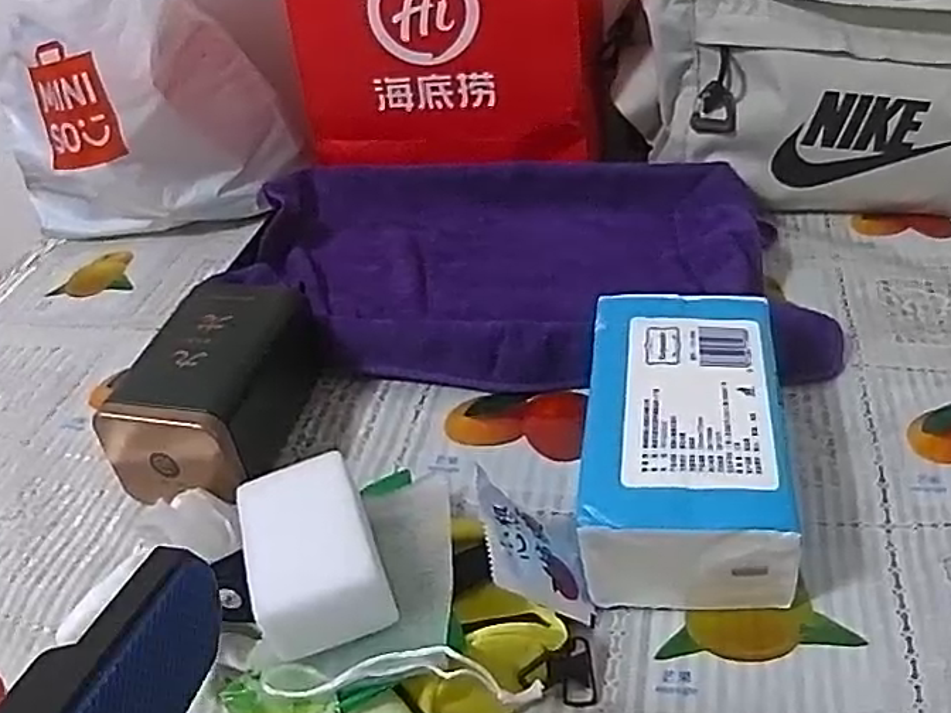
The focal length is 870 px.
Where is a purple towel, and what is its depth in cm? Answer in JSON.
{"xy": [459, 273], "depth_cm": 58.2}
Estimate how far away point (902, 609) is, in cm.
34.6
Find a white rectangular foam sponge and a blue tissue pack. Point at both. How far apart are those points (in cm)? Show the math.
White rectangular foam sponge: pixel (309, 555), depth ≈ 30.4 cm
Blue tissue pack: pixel (687, 517), depth ≈ 32.9 cm
Offset in the image plane ≈ 14.2 cm
Depth offset = 32.9 - 30.4 = 2.5 cm
Straight-line distance = √(offset in the image plane² + depth offset²) = √(14.2² + 2.5²) = 14.4 cm
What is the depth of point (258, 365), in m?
0.42
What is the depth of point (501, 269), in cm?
58.4
